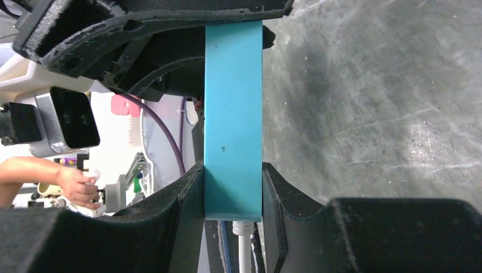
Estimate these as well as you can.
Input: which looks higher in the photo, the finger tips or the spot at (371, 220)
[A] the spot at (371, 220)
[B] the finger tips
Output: B
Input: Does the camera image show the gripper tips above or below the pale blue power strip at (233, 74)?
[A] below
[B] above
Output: A
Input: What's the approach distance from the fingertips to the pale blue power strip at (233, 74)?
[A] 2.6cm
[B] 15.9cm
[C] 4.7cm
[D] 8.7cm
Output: A
